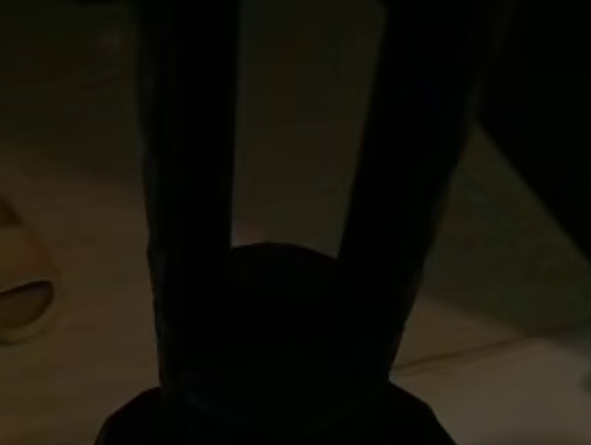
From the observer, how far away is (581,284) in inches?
39.18

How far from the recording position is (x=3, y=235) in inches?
36.67

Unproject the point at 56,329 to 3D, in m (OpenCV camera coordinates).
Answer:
(-0.255, 0.115, 0.907)

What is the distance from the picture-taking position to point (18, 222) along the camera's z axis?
98.0 centimetres

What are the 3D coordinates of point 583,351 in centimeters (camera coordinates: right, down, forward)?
(29.2, 13.3, 93.1)

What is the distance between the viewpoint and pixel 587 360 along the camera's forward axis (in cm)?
92.5

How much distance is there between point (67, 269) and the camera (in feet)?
3.170

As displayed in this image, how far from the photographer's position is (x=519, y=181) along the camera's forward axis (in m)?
1.116

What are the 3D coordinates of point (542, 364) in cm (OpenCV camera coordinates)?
(24.8, 14.5, 91.7)

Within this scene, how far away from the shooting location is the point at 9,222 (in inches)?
38.28

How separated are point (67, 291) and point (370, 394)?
90.8cm

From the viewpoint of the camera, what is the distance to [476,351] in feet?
3.025

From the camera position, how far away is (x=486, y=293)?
3.215ft
